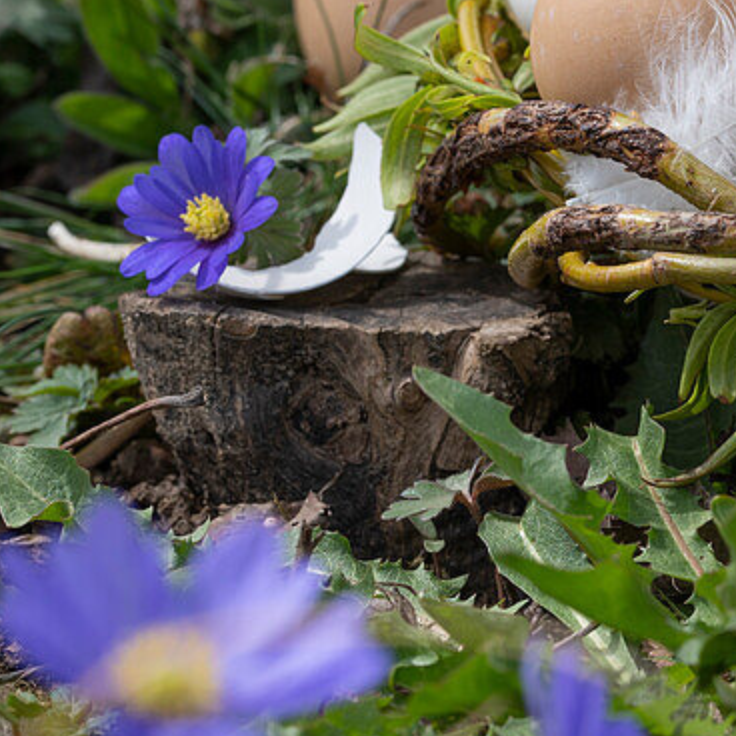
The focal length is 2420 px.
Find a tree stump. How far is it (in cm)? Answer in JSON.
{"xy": [361, 381], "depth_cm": 40.2}
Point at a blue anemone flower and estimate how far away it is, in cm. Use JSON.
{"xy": [185, 635], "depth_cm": 28.3}
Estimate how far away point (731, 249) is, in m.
0.359
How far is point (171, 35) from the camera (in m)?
0.518
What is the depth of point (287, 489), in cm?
41.3
